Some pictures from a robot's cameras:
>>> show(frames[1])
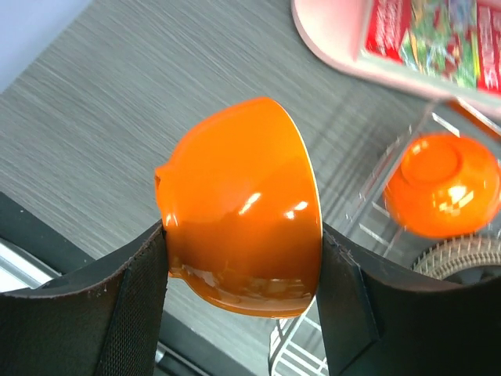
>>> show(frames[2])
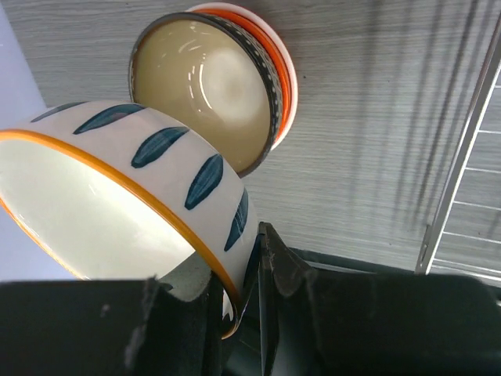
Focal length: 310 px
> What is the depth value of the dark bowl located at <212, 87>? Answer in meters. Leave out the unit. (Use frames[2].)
0.234
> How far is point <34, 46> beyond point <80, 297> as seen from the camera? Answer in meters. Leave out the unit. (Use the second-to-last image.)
0.286
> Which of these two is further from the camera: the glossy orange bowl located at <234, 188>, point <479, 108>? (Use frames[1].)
point <479, 108>
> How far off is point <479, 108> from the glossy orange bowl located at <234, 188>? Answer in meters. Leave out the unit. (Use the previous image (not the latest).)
0.412
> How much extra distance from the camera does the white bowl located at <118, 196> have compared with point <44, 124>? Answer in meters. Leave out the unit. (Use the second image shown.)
0.074
